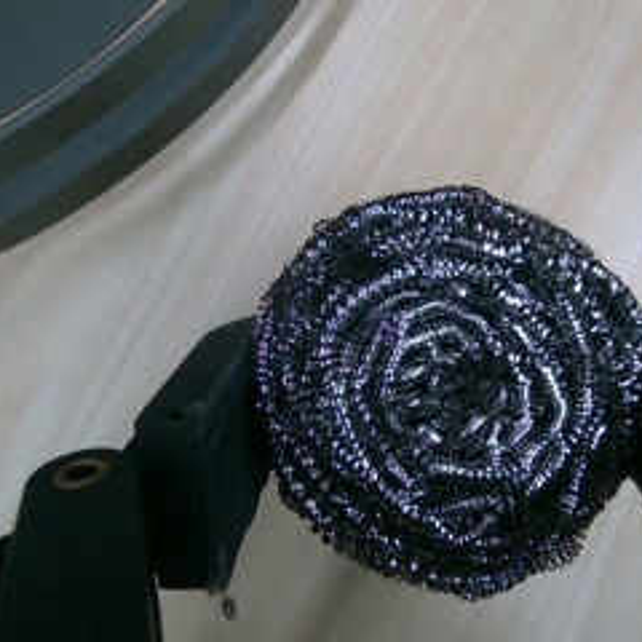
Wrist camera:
How wide is the round steel scourer at (458, 354), for grasping purposes, in cm? -> 5.5 centimeters
Guess how far the round steel scourer at (458, 354) is from the lens. Measure in cm. -> 7.7 centimeters
